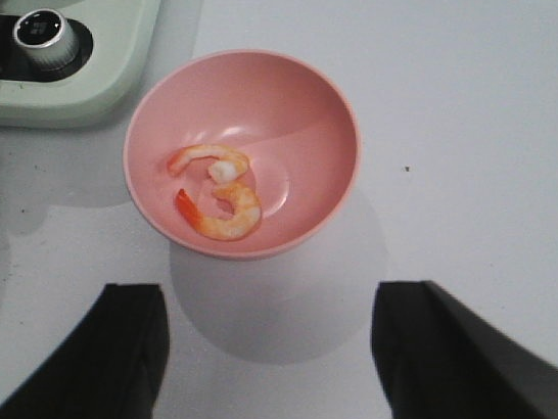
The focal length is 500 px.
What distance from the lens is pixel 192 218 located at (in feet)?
1.018

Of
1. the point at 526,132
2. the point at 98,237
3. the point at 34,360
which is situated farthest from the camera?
the point at 526,132

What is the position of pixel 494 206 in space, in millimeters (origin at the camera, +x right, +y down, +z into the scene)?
(138, -2, 331)

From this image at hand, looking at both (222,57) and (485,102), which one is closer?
(222,57)

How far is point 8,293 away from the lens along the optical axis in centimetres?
31.4

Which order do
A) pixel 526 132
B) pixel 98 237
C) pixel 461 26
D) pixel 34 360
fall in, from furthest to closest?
pixel 461 26 → pixel 526 132 → pixel 98 237 → pixel 34 360

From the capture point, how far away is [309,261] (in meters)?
0.319

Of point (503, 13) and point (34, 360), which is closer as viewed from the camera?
point (34, 360)

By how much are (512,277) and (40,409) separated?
296mm

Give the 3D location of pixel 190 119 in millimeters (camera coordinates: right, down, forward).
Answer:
(-58, -59, 326)

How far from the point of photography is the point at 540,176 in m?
0.339

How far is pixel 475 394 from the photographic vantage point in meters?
0.083

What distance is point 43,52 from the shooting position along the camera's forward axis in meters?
0.294

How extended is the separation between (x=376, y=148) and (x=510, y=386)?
28.3 cm

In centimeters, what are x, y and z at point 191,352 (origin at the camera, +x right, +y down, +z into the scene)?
(-5.1, 8.3, 29.9)

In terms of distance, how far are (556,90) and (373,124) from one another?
13.3cm

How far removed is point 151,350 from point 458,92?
12.92 inches

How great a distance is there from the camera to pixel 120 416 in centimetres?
7.8

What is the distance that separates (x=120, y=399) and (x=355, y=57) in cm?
34.4

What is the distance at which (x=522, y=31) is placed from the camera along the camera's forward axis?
1.271 ft

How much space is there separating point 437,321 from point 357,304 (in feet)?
0.699

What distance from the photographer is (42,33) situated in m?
0.294

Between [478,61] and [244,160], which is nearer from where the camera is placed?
[244,160]
